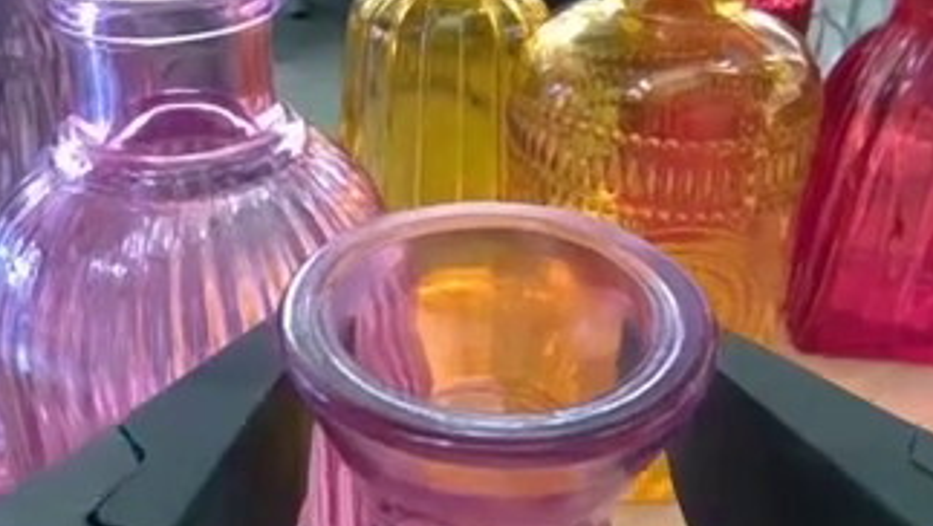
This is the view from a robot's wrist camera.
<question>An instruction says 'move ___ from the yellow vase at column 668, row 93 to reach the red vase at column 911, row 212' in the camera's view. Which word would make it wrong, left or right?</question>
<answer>left</answer>
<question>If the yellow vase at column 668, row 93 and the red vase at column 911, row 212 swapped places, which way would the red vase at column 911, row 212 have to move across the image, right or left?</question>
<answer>left</answer>
